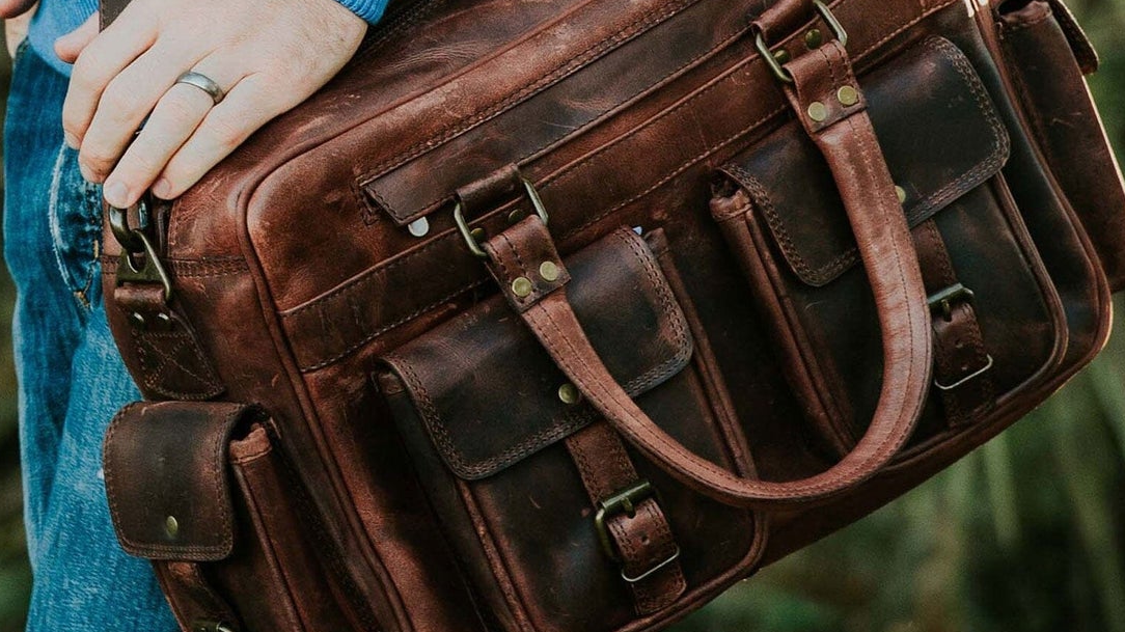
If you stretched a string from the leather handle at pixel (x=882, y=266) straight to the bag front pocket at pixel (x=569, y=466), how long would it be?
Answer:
7.0 inches
